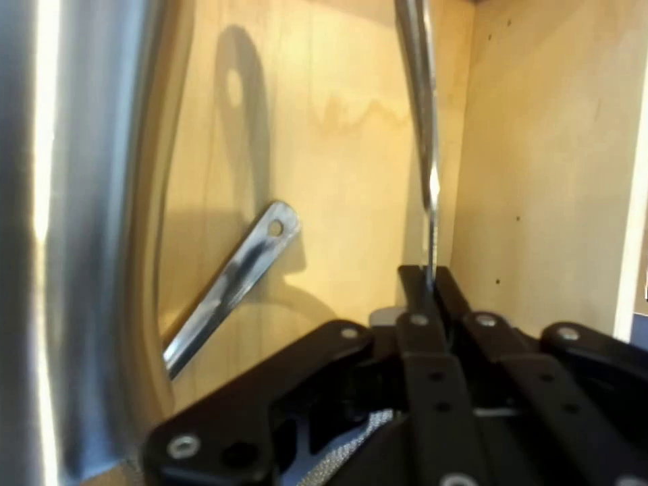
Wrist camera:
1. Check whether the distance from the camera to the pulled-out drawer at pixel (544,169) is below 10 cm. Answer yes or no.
No.
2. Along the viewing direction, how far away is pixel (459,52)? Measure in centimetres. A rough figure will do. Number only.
23
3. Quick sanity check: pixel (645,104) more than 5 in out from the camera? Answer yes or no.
Yes.
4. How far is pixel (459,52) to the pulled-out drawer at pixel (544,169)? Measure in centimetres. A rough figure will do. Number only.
7
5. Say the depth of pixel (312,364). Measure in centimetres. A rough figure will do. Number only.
11
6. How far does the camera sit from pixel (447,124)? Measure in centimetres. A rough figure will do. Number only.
24
